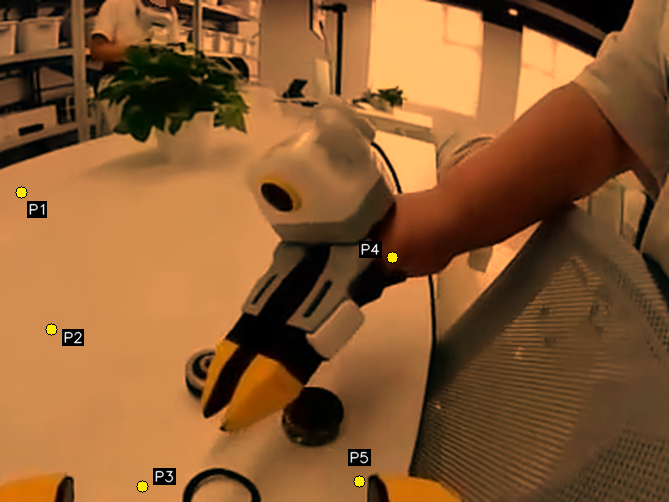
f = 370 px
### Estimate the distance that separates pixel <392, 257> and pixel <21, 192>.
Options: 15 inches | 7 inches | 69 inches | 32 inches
32 inches

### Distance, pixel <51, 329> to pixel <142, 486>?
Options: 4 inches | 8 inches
8 inches

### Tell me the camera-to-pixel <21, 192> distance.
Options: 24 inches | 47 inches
24 inches

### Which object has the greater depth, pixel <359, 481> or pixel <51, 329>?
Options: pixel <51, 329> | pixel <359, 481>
pixel <51, 329>

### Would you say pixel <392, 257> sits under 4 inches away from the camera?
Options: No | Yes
No

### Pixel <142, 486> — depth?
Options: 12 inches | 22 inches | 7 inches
7 inches

